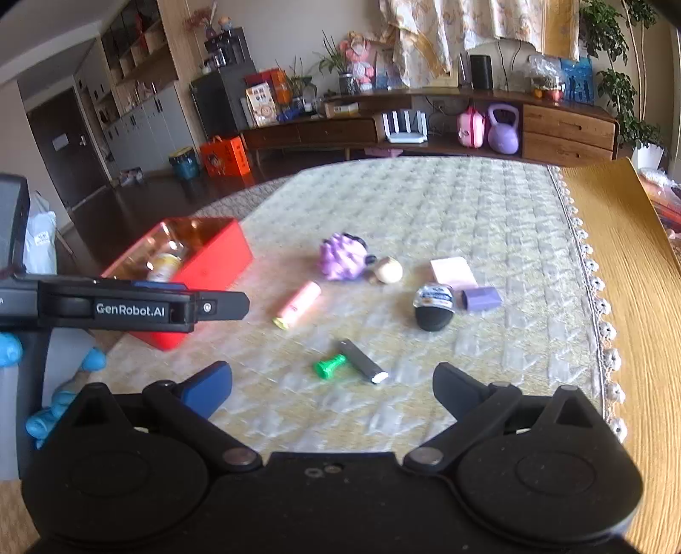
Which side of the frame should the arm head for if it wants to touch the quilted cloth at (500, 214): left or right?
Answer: right
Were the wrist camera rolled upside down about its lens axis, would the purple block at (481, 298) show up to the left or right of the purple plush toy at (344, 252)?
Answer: left
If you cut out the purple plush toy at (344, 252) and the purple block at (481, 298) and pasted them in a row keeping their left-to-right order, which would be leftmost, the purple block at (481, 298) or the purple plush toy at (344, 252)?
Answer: the purple plush toy
